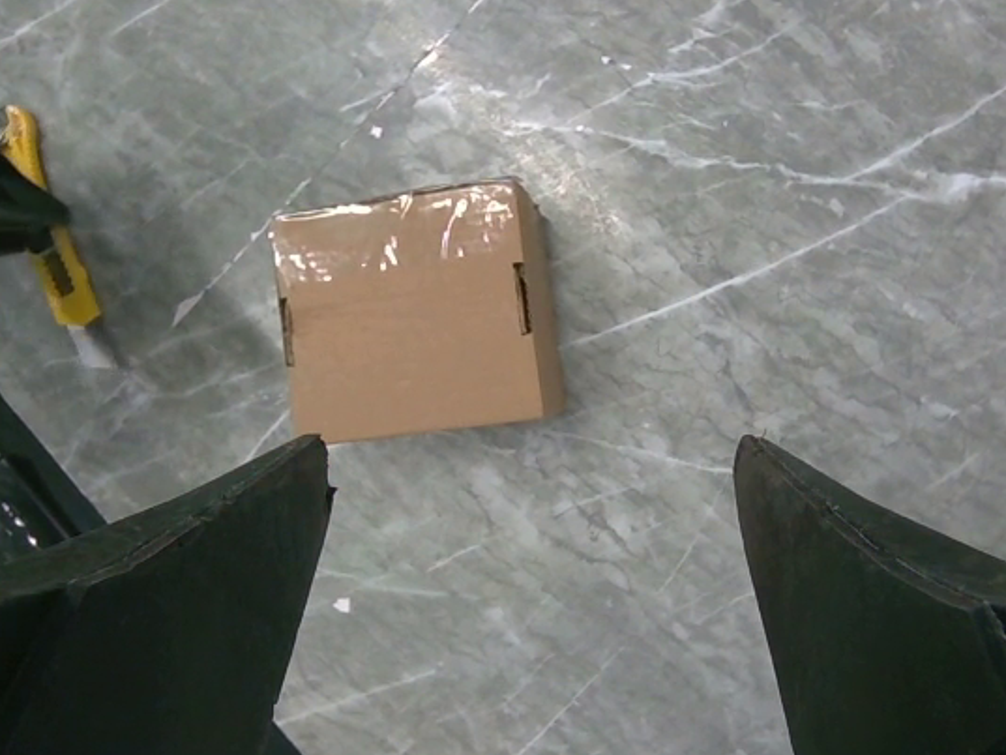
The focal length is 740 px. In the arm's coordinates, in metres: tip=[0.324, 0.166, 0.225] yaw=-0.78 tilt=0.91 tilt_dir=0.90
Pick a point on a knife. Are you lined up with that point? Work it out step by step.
Knife: pixel (55, 263)
Going straight down, the gripper lands at: (610, 414)
Gap right in the picture ≈ -0.302 m
Gap up in the picture ≈ 0.079 m
Picture right, in the arm's axes = (cos(yaw), sin(yaw)) = (cos(-0.78), sin(-0.78)) = (0.711, -0.703)
Picture up, in the arm's axes = (-sin(yaw), cos(yaw)) = (0.703, 0.711)
Move = gap right × picture right + gap up × picture up = -0.302 × (0.711, -0.703) + 0.079 × (0.703, 0.711) = (-0.159, 0.268) m
Target = tip + move = (0.324, 0.166) + (-0.159, 0.268) = (0.165, 0.434) m
Length of the move = √((-0.159)² + 0.268²) = 0.312 m
Lined up (within 0.02 m)? 0.312 ≥ 0.02, so no
